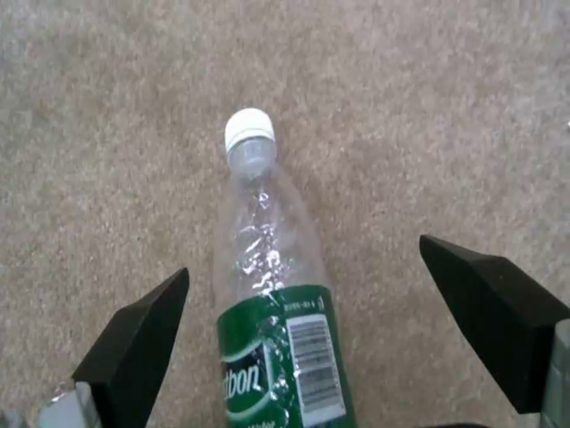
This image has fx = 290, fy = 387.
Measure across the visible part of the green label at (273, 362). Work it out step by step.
Real size ≈ 5.0 cm
Opposite edges: (222, 368), (340, 355)
Size in the image = √((340 - 222)² + (368 - 355)²) = 119 px
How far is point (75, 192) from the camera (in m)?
0.185
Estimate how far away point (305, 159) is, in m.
0.198
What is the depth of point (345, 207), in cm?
18.9
